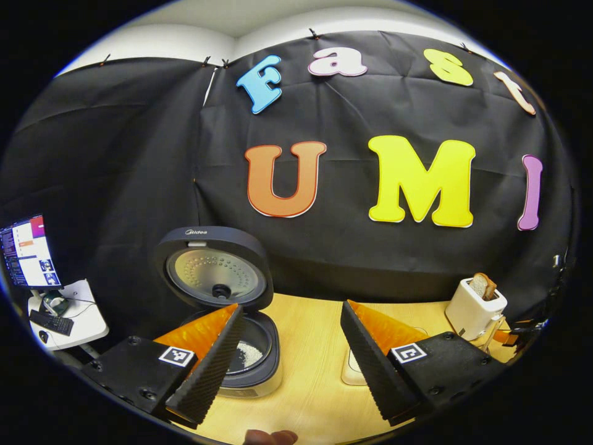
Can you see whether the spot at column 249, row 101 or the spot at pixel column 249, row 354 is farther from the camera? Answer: The spot at column 249, row 101
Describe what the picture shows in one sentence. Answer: A fisheye view shows a two-fingered gripper over a table with an open rice cooker and a white toaster, in front of a black curtain with colorful letters reading "Fast UMI".
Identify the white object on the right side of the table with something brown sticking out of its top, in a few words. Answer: A toaster
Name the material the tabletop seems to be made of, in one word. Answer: Wood
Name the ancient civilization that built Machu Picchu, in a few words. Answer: The Inca
